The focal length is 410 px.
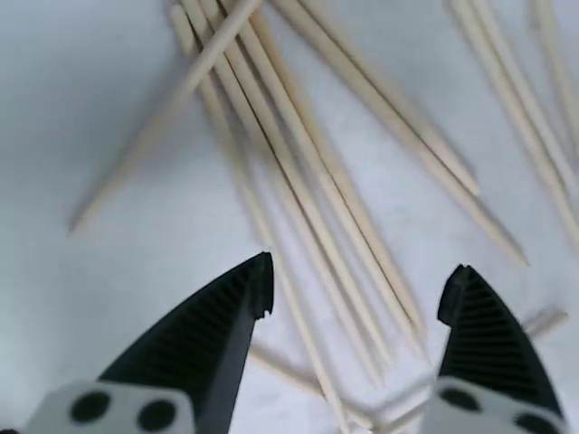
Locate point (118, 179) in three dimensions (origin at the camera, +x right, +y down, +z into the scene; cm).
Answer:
(-6.7, -1.4, 15.5)

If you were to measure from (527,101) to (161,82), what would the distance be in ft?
0.468

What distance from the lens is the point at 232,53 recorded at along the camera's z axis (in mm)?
150

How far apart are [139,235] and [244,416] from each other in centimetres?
9.6

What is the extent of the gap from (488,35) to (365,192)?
0.075 metres

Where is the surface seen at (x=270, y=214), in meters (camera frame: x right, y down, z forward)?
(-0.010, -0.001, 0.165)

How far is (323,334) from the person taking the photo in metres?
0.182

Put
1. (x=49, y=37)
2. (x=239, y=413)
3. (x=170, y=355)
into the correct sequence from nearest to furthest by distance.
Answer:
(x=170, y=355), (x=49, y=37), (x=239, y=413)

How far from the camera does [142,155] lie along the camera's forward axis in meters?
0.154

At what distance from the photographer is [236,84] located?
5.96 inches

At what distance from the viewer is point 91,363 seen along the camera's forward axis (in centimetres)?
17.3

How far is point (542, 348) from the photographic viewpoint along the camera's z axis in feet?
0.642

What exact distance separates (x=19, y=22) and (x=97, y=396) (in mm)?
134

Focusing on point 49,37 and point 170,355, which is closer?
point 170,355

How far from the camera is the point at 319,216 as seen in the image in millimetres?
167

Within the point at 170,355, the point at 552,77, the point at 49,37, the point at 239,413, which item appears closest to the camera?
the point at 170,355

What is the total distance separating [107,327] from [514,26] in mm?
202

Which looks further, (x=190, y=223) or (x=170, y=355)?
(x=190, y=223)

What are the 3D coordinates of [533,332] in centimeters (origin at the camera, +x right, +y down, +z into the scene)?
(11.2, 5.4, 19.3)

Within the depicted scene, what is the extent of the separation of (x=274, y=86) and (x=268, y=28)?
20 mm

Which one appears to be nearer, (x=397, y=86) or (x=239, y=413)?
(x=397, y=86)

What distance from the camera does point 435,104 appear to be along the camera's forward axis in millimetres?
161

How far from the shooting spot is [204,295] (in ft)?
0.355
